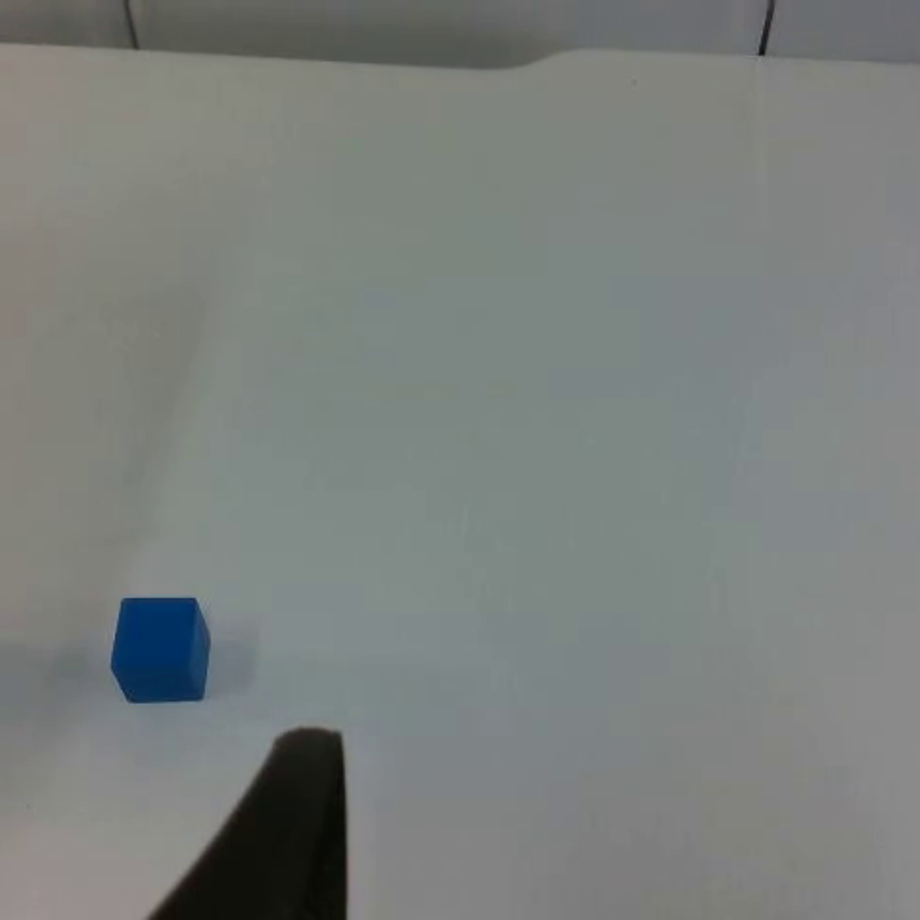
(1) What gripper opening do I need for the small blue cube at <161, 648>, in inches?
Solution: 1.3 inches.
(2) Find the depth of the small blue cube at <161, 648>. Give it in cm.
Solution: 38.7 centimeters.
